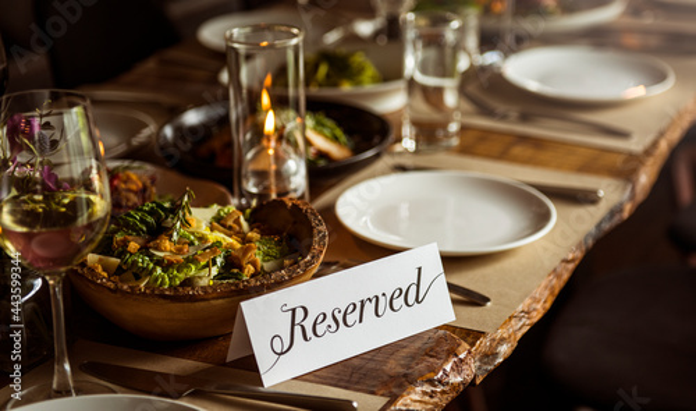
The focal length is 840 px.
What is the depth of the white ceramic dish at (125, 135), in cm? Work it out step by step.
Opposite edges: (96, 127), (157, 127)
Real span ≈ 10.9 cm
Span in the image = 157 − 96 = 61 px
Depth = focal length × real span / span in the image = 840 × 10.9 / 61 = 150.1 cm
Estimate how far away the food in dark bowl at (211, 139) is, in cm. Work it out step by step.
Opposite edges: (157, 145), (392, 140)
Real span ≈ 39.7 cm
Span in the image = √((392 − 157)² + (145 − 140)²) = 235 px
Depth = focal length × real span / span in the image = 840 × 39.7 / 235 = 141.9 cm
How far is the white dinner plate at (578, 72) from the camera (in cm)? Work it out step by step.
Opposite edges: (501, 68), (674, 81)
Real span ≈ 39.3 cm
Span in the image = √((674 − 501)² + (81 − 68)²) = 173 px
Depth = focal length × real span / span in the image = 840 × 39.3 / 173 = 190.8 cm
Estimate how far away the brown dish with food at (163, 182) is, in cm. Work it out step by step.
Opposite edges: (107, 165), (232, 203)
Real span ≈ 18.1 cm
Span in the image = √((232 − 107)² + (203 − 165)²) = 131 px
Depth = focal length × real span / span in the image = 840 × 18.1 / 131 = 116.1 cm
